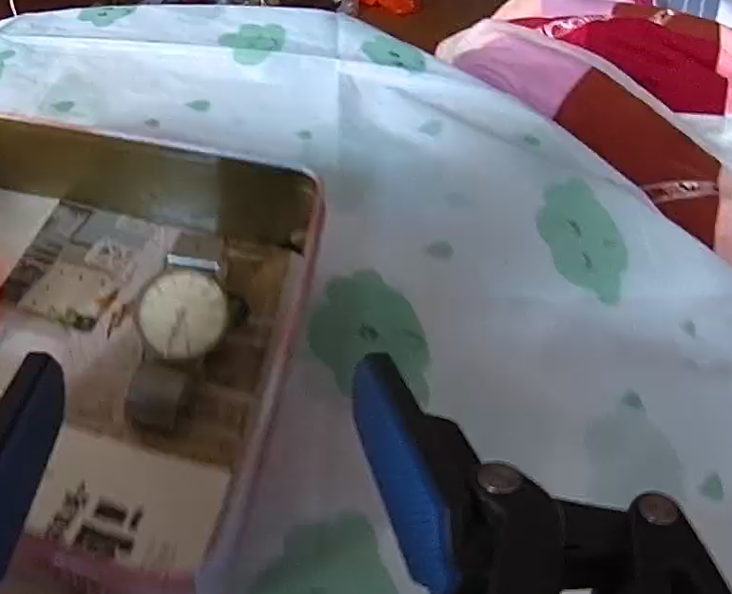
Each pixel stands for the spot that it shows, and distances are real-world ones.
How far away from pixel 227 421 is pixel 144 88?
21.4 centimetres

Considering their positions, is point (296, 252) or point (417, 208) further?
point (417, 208)

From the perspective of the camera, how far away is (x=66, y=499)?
0.143 m

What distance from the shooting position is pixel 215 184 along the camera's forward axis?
209mm

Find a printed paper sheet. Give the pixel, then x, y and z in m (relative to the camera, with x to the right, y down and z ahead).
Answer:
[117,478], at (-0.069, 0.055, 0.153)

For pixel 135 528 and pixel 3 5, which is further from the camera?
pixel 3 5

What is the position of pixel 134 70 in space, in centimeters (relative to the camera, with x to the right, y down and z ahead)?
(-13.3, -13.4, 30.6)

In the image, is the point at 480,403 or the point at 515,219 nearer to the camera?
the point at 480,403

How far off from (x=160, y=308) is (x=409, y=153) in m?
0.162

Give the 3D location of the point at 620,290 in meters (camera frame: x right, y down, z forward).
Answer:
(0.114, 0.001, 0.243)

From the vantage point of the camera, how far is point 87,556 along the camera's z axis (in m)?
0.099

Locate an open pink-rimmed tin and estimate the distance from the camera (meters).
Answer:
[285,329], 0.149 meters

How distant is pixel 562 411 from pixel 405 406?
120 millimetres

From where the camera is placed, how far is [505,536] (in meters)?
0.073

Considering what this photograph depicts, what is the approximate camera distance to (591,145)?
45.8cm

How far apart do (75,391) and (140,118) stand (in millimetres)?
171

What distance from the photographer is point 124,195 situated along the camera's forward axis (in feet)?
0.712

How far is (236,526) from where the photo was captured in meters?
0.113

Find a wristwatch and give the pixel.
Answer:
(182, 315)

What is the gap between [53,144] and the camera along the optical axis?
19.9cm
